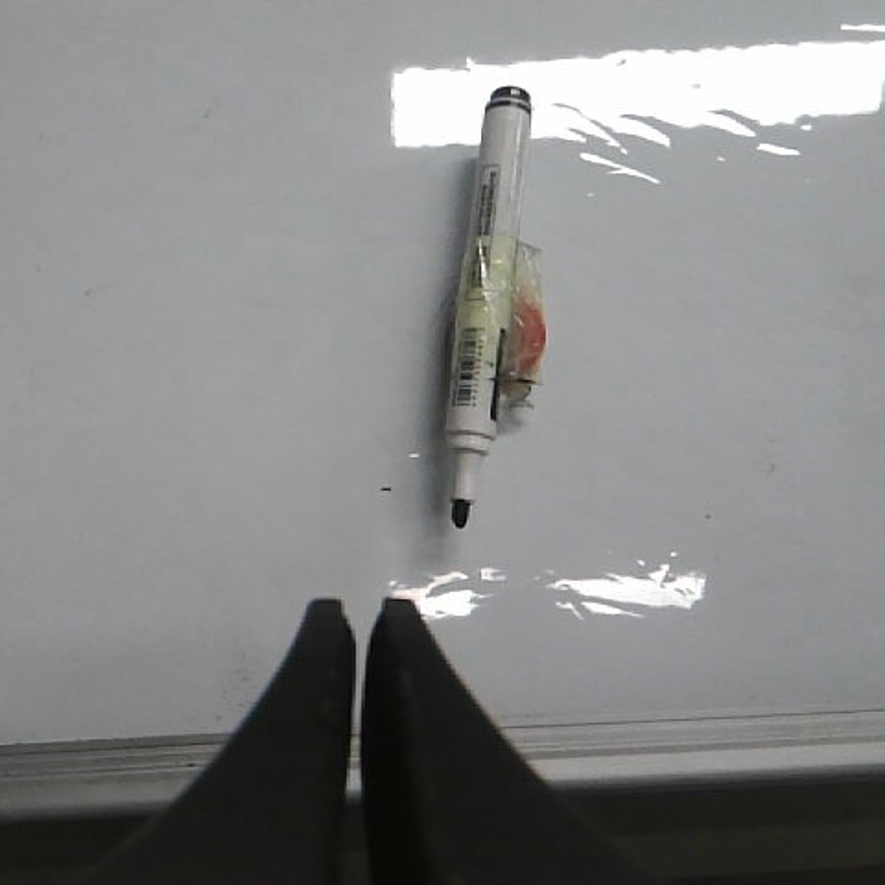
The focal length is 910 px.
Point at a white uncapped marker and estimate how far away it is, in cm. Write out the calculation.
Pixel: (485, 297)
Endpoints: (462, 527), (506, 86)
Apparent size = √((506 − 462)² + (527 − 86)²) = 443 px
Physical size ≈ 13.2 cm
Distance = focal length × physical size ÷ apparent size = 910 × 13.2 ÷ 443 = 27.1 cm
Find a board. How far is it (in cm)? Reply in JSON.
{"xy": [50, 369], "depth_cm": 27.7}
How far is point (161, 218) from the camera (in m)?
0.289
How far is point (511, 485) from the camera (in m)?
0.277
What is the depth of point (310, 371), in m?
0.282
